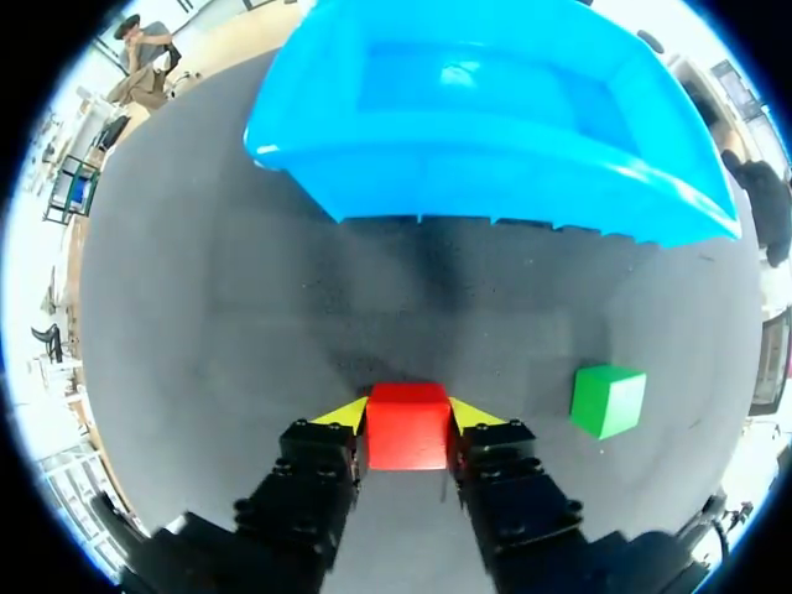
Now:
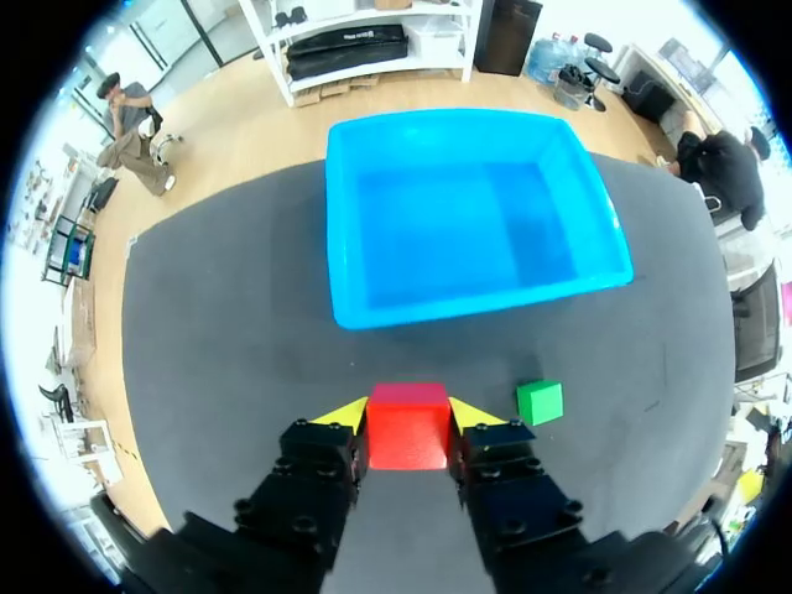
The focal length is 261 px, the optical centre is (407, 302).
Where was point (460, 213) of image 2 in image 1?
[515, 99]
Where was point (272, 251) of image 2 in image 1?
[239, 129]
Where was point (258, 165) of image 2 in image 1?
hidden
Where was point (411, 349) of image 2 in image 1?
[415, 275]
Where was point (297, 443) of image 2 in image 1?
on the gripper
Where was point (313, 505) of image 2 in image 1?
on the gripper
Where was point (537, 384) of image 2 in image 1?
[607, 371]
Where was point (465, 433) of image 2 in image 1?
on the gripper
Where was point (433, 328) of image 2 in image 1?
[460, 244]
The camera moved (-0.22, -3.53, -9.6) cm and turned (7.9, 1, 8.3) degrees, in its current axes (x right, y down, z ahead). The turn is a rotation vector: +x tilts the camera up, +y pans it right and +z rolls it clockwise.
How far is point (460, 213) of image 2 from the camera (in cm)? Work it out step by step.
Match in image 1: (515, 99)
Lens distortion: too large to triangulate
Estimated depth ≈ 22.9 cm
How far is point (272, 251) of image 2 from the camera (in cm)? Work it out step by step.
Match in image 1: (239, 129)
Lens distortion: too large to triangulate
Estimated depth ≈ 23.4 cm
